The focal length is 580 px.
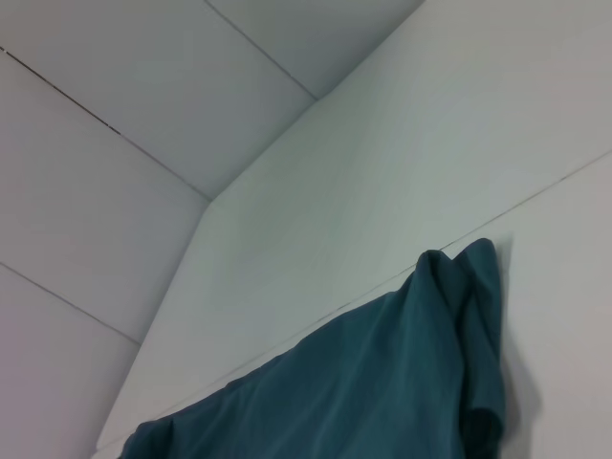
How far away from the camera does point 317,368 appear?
0.496 metres

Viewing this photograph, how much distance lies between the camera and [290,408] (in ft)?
1.655

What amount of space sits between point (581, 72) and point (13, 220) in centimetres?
93.6

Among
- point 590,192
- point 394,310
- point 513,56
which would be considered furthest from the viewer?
point 513,56

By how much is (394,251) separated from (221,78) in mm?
670

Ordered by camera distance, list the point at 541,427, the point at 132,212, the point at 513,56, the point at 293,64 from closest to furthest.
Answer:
the point at 541,427 < the point at 513,56 < the point at 293,64 < the point at 132,212

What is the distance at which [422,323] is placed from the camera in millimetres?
374

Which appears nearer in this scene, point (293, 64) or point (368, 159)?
point (368, 159)

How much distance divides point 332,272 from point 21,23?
0.825 m

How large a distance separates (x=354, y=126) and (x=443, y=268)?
466 millimetres

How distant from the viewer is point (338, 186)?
2.398ft

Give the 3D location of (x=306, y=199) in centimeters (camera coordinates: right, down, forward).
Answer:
(-0.7, -4.5, 80.2)

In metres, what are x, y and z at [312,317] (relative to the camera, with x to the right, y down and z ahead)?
(0.001, 0.085, 0.574)

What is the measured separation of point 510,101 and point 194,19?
651mm

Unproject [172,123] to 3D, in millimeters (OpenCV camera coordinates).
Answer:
(-279, -218, 1169)

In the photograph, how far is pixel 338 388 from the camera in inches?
18.16

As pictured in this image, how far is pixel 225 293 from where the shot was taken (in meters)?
0.848

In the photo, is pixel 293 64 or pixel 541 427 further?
pixel 293 64

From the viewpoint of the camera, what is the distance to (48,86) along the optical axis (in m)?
1.149

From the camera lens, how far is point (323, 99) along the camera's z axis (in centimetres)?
104.9

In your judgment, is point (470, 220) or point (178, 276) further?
point (178, 276)

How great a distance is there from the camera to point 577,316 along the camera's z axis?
0.318 m

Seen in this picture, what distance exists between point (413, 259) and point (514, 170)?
4.21 inches
